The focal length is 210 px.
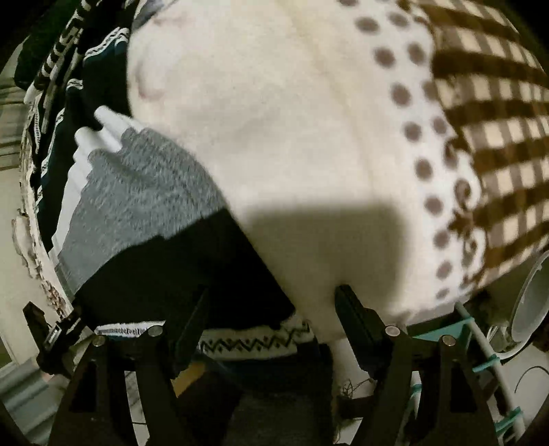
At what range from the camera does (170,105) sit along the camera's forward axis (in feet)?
0.359

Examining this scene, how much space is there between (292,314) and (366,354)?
6.6 centimetres

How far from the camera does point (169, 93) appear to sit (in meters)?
0.107

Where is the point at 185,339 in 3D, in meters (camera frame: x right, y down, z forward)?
(-0.037, 0.045, 0.077)

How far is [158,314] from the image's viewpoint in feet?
0.553

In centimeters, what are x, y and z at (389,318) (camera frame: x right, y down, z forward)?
(7.6, 5.7, 11.9)

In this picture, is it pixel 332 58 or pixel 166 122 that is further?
pixel 166 122

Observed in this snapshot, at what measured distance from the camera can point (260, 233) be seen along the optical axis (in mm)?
124

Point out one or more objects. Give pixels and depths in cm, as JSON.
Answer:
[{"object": "striped sweater", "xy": [144, 206], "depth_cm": 13.6}]

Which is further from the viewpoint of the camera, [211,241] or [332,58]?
[211,241]

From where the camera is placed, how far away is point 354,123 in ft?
0.297

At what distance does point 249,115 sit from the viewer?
0.101m

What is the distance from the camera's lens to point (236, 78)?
0.312ft

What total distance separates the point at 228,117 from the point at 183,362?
120mm

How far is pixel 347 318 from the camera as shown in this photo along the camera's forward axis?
9.7 cm

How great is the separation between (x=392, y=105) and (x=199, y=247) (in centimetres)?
14.2

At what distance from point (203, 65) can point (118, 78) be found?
92mm
